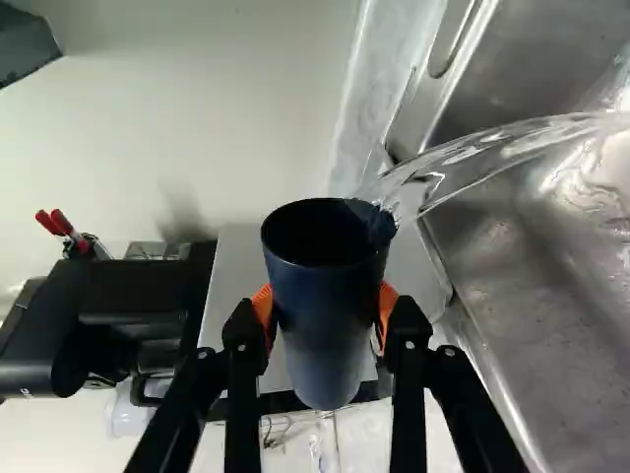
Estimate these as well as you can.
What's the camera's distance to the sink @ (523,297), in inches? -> That's 10.4 inches.
